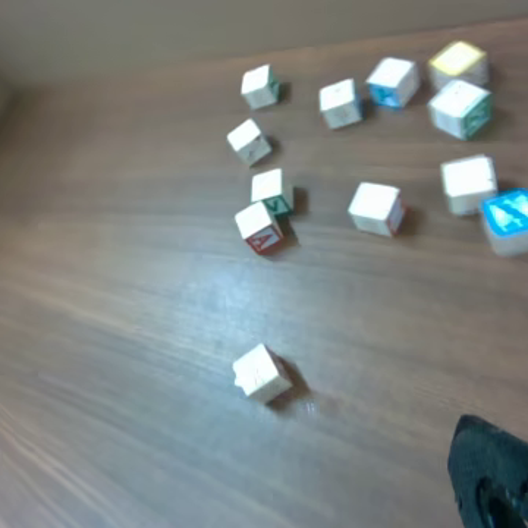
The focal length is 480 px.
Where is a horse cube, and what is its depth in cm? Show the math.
Location: (462, 103)
Endpoints: (442, 89), (480, 128)
Span in pixels = √((480 - 442)² + (128 - 89)²) = 54 px
Real span ≈ 4.5 cm
Distance from the camera = focal length · real span / span in pixels = 480 · 4.5 / 54 = 40.0 cm
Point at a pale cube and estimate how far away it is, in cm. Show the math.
Location: (341, 110)
Endpoints: (334, 84), (346, 125)
Span in pixels = √((346 - 334)² + (125 - 84)²) = 43 px
Real span ≈ 4.0 cm
Distance from the camera = focal length · real span / span in pixels = 480 · 4.0 / 43 = 44.7 cm
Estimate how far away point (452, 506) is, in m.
0.286
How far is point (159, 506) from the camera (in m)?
0.382
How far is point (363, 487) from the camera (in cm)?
31.6
